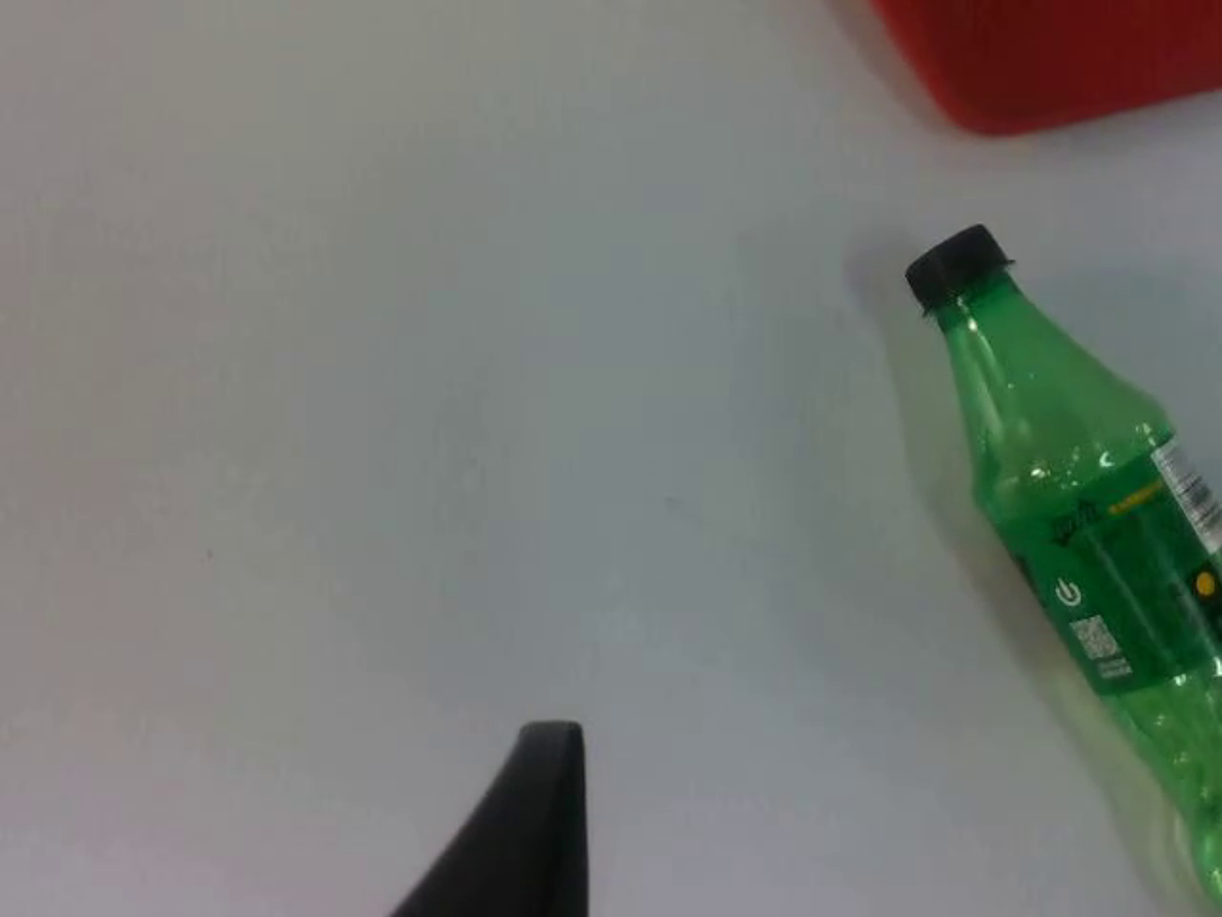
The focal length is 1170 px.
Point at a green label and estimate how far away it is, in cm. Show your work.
Pixel: (1121, 572)
Edges: (1092, 484), (1185, 671)
Apparent span = sqrt((1185 - 1092)**2 + (671 - 484)**2) = 209 px
True span ~ 5.9 cm
Distance = focal length * true span / apparent span = 1170 * 5.9 / 209 = 33.0 cm
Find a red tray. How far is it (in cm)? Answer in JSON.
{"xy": [1007, 65], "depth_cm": 42.9}
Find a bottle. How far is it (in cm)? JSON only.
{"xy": [1089, 488], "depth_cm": 34.4}
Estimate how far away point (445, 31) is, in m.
0.404
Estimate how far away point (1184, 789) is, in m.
0.355
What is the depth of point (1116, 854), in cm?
38.0
